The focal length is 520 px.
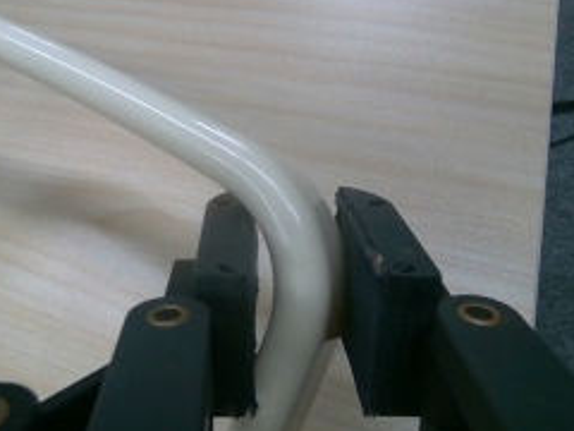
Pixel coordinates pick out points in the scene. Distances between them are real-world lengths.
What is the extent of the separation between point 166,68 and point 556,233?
863mm

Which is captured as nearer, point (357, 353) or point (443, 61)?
point (357, 353)

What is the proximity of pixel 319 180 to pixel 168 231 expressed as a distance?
0.050 m

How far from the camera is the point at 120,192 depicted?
0.170 metres

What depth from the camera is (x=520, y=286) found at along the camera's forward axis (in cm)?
14.7

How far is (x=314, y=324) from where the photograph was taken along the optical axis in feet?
0.278

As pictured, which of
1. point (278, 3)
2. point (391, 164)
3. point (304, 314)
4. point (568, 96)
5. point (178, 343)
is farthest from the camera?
point (568, 96)

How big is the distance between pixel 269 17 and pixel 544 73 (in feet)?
0.320

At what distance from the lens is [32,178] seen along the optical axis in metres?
0.175

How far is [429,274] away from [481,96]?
0.118 m

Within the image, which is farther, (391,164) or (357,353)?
(391,164)

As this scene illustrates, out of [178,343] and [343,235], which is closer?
[178,343]

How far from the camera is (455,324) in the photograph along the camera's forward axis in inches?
2.72

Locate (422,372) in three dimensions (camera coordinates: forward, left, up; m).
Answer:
(0.077, -0.019, -0.022)

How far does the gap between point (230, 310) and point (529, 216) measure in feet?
0.371

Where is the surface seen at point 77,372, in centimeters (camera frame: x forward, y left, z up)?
(14.6, 6.0, -4.5)

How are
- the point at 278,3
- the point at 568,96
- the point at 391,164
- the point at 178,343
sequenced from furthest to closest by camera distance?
the point at 568,96 → the point at 278,3 → the point at 391,164 → the point at 178,343

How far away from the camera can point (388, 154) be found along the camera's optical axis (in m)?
0.167

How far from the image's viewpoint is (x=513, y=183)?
6.28 inches

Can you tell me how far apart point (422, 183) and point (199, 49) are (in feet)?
0.314

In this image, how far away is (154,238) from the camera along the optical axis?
162mm

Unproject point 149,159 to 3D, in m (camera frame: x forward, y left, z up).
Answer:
(0.174, 0.047, 0.019)

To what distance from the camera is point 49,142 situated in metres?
0.181
